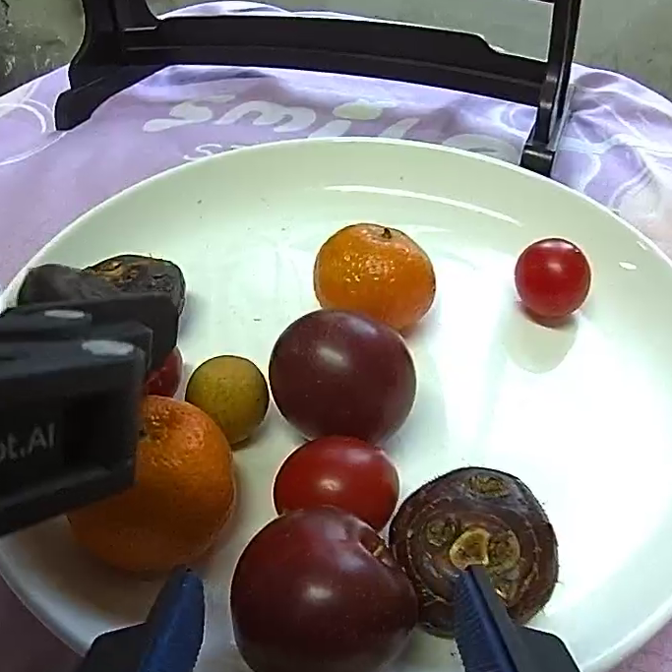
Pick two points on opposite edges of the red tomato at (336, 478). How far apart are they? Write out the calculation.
Physical size ~ 3.0 cm
Edge pixels: (280, 469), (398, 488)
Apparent size = sqrt((398 - 280)**2 + (488 - 469)**2) = 120 px
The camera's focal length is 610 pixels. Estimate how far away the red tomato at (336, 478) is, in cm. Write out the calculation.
Distance = focal length * physical size / apparent size = 610 * 3.0 / 120 = 15.2 cm
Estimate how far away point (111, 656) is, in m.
0.09
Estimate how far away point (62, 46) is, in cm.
112.4
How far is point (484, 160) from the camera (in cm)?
25.2
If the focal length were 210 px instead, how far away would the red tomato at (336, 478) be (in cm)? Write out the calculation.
Distance = focal length * physical size / apparent size = 210 * 3.0 / 120 = 5.2 cm
